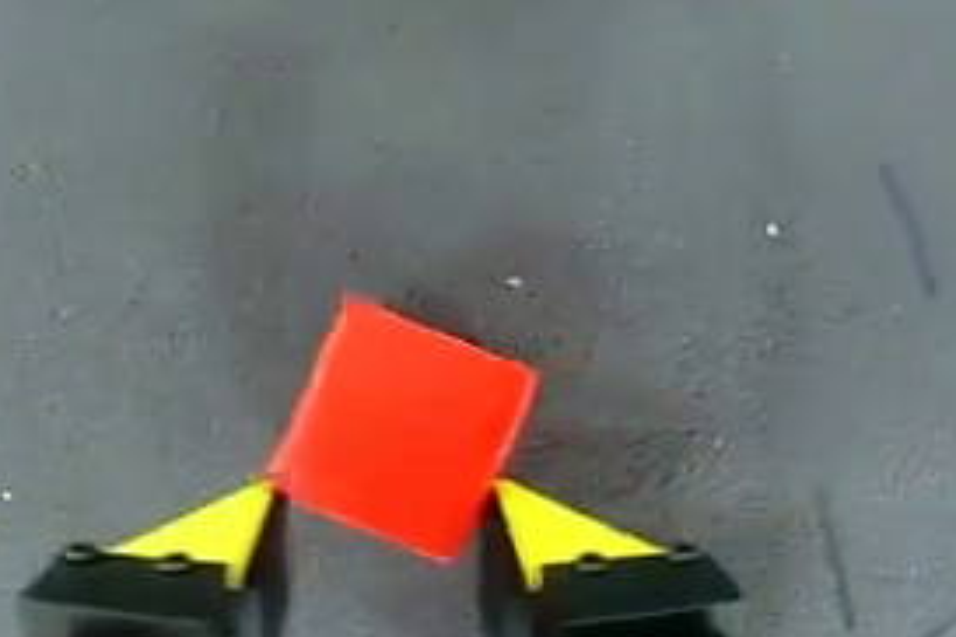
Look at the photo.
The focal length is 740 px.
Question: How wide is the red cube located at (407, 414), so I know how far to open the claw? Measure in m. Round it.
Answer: 0.03 m

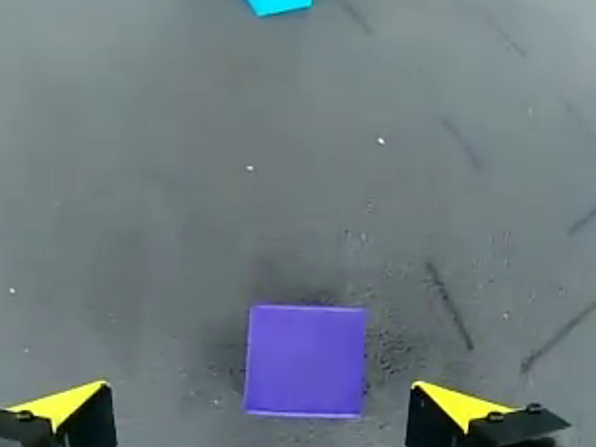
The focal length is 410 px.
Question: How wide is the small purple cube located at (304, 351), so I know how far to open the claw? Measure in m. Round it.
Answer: 0.03 m

